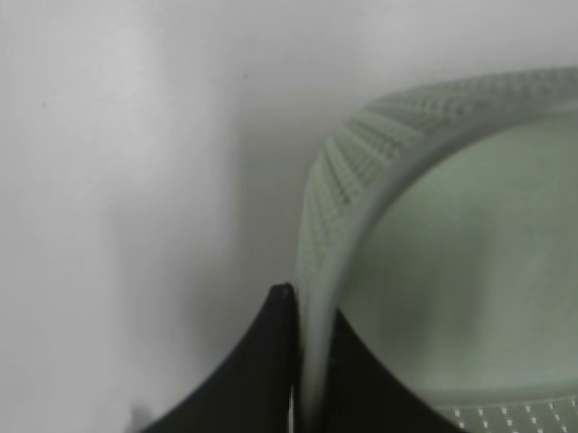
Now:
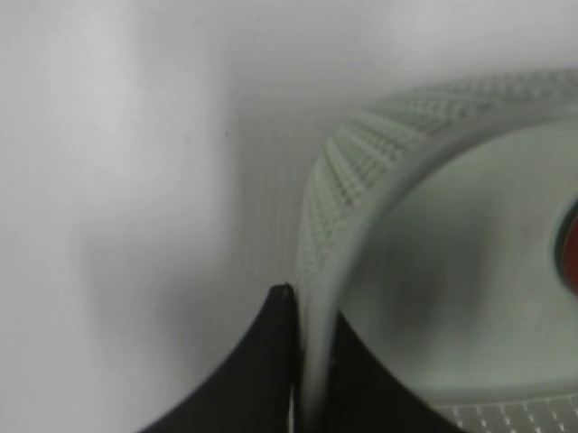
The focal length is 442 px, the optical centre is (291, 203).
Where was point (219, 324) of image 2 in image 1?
[252, 246]
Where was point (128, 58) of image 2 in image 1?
[177, 16]
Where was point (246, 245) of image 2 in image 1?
[273, 176]
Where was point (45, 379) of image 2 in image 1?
[105, 298]
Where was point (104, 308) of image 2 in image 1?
[156, 232]
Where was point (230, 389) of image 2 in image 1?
on the gripper
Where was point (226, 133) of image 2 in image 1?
[255, 78]
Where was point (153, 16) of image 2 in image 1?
out of view
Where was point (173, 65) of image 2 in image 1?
[213, 21]
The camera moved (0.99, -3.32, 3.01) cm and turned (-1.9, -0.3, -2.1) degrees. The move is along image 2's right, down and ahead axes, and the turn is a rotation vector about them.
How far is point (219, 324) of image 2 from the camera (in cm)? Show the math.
Match in image 1: (252, 246)
Lens distortion: small
With the camera's turn undone = (252, 246) rotated by (1.9, 0.3, 2.1) degrees = (253, 230)
Disparity in y = 230 - 324 = -94 px
Pixels from centre = 230 - 203 = 27 px
Depth = (focal length · move down - pixels from centre · move ahead) / disparity = (442 · (-3.32) - 27 · 3.01) / (-94) = (-1467.44 - 81.27) / (-94) = -1548.71 / (-94) = 16.5 cm
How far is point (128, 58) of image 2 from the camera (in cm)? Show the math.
Match in image 1: (177, 16)
Lens distortion: small
With the camera's turn undone = (177, 16) rotated by (1.9, 0.3, 2.1) degrees = (185, -5)
Disparity in y = -5 - 58 = -63 px
Pixels from centre = -5 - 203 = -208 px
Depth = (focal length · move down - pixels from centre · move ahead) / disparity = (442 · (-3.32) - (-208) · 3.01) / (-63) = (-1467.44 - (-626.08)) / (-63) = -841.36 / (-63) = 13.4 cm
